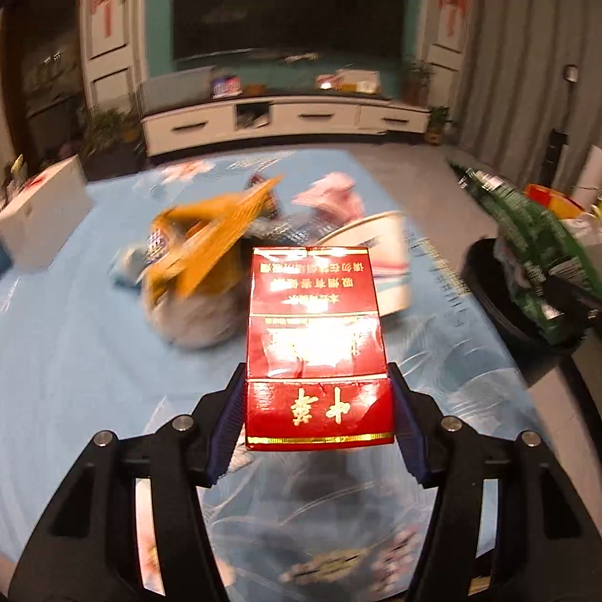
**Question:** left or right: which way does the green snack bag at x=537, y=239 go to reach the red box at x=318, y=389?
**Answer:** left

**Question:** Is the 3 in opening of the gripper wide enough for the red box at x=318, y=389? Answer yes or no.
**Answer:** yes

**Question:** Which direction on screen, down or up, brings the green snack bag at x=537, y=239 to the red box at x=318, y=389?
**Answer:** down

